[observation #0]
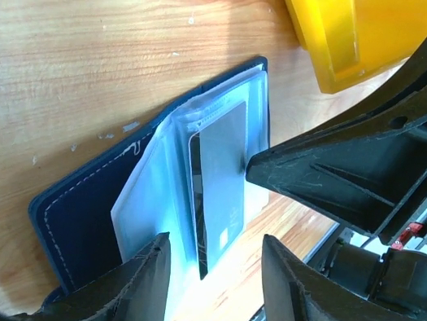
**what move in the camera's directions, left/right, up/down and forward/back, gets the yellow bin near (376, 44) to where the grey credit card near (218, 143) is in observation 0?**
left by 0.101 meters, then down by 0.071 meters, then back by 0.050 meters

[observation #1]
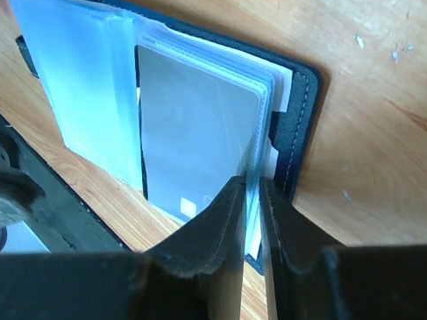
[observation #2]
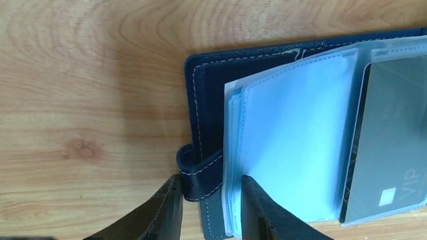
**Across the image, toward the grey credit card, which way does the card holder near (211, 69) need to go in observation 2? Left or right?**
right

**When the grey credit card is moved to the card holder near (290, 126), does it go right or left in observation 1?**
right

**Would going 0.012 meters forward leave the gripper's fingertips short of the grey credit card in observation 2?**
yes

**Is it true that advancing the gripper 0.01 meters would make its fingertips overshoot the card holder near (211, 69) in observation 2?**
no

